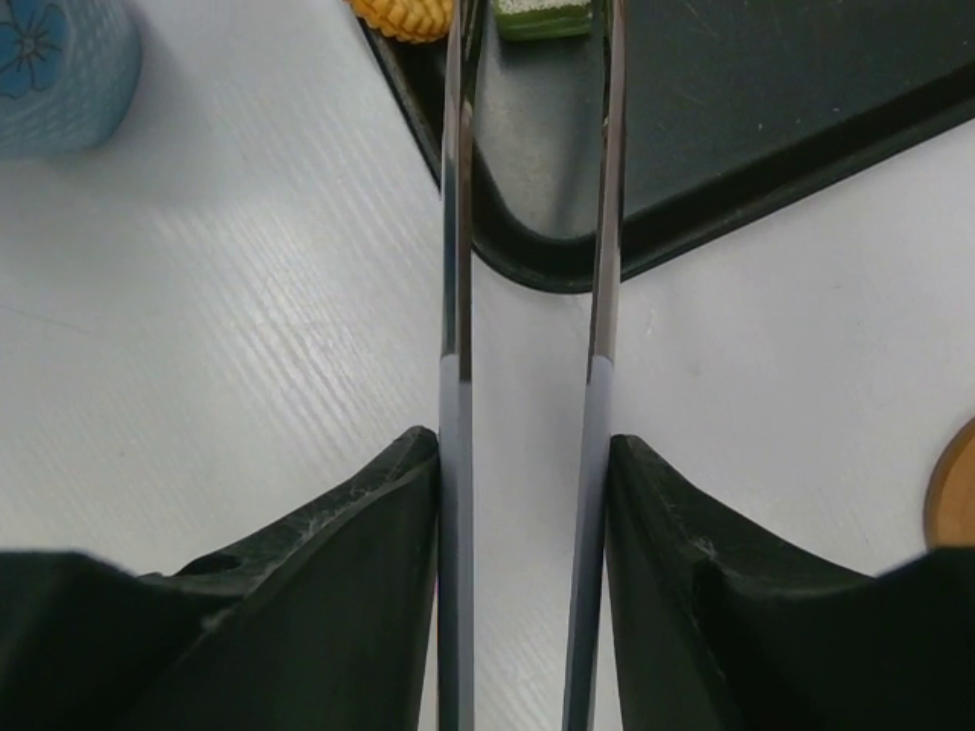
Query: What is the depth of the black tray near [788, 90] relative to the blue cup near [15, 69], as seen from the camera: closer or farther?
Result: farther
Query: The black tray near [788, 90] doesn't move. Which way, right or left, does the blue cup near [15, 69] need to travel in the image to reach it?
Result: right
